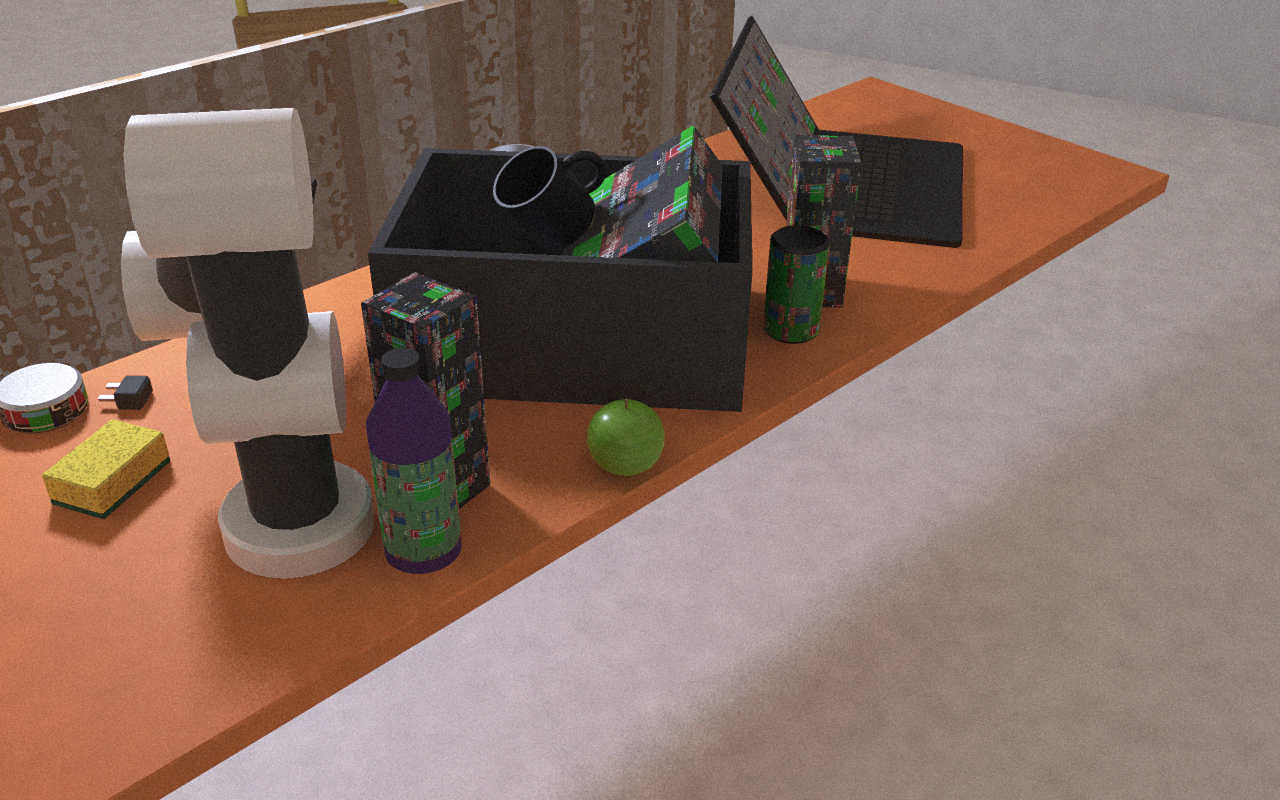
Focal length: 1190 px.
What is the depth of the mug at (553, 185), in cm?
128.6
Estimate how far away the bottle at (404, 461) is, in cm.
98.7
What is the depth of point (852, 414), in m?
2.420
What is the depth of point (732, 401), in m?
1.250
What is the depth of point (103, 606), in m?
1.011
